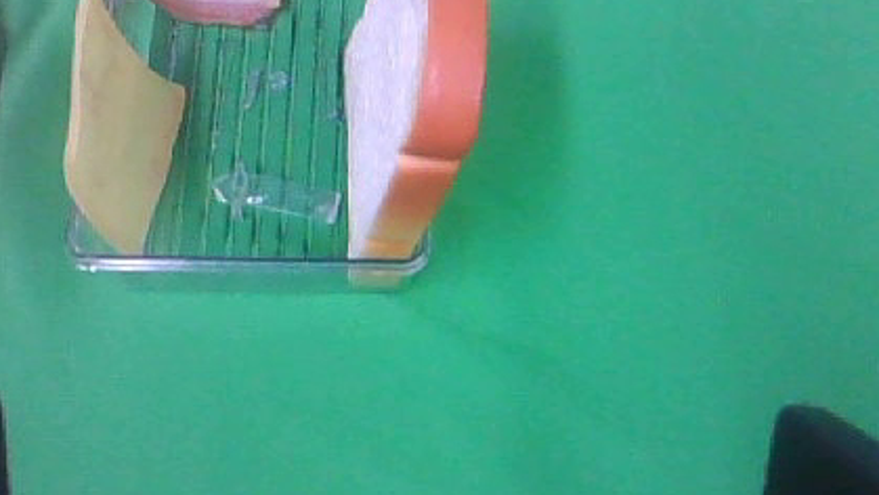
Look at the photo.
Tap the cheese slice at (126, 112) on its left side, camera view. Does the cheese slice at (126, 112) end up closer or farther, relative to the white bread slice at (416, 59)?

closer

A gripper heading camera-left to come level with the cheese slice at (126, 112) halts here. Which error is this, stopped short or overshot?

stopped short

